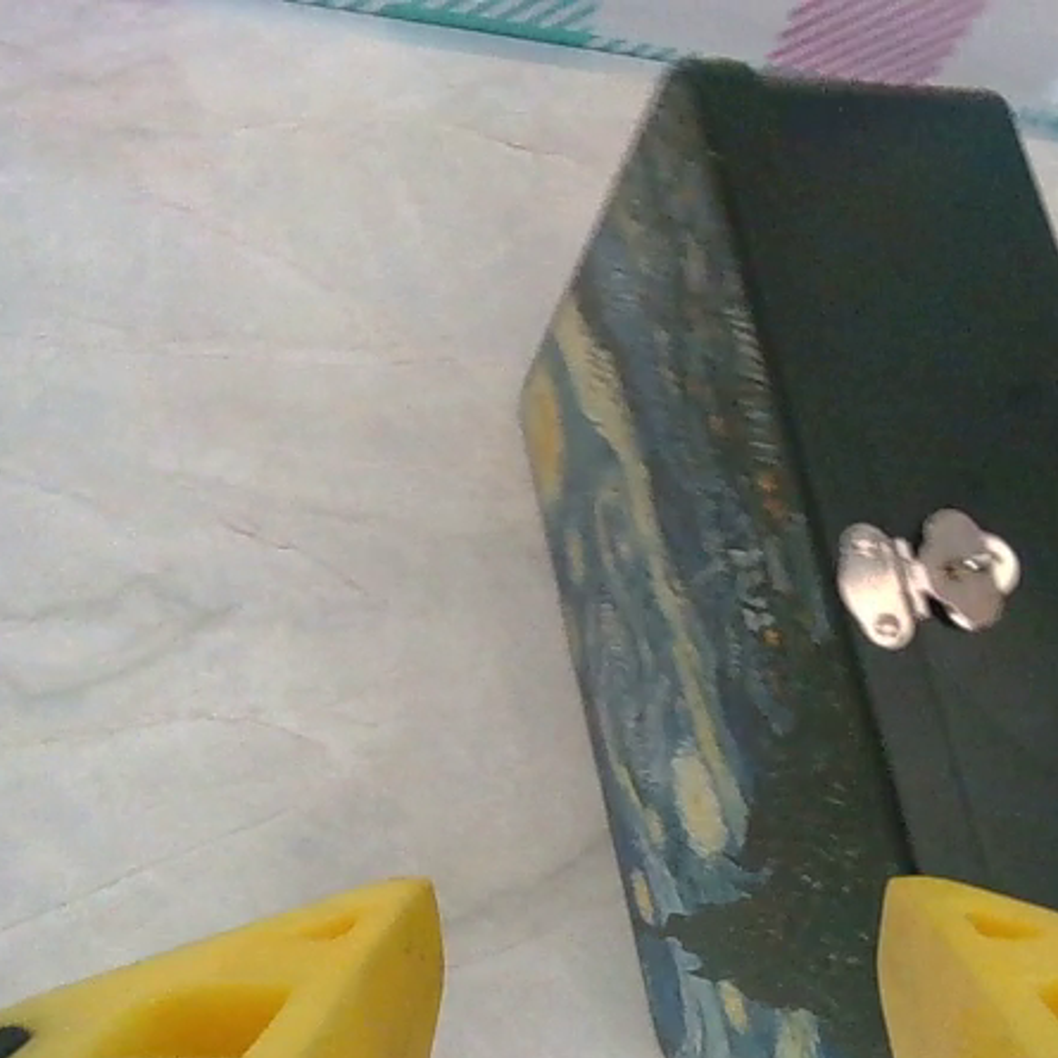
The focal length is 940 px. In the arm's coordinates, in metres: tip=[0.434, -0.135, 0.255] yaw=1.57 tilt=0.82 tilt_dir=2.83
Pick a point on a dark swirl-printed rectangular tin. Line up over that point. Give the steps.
Dark swirl-printed rectangular tin: at (952, 357)
Where the gripper would land: (436, 894)
Error right in the image ≈ 0.082 m
Error up in the image ≈ 0.108 m
Image right, in the arm's axes = (cos(yaw), sin(yaw)) = (cos(1.57), sin(1.57)) = (0.001, 1.000)
Image up, in the arm's axes = (-sin(yaw), cos(yaw)) = (-1.000, 0.001)
Move = error right · image right + error up · image up = 0.082 · (0.001, 1.000) + 0.108 · (-1.000, 0.001) = (-0.108, 0.082) m
Goal = tip + move = (0.434, -0.135) + (-0.108, 0.082) = (0.326, -0.053) m
Distance to move = √((-0.108)² + 0.082²) = 0.136 m
Lined up before the move (within 0.02 m)? 0.136 ≥ 0.02, so no
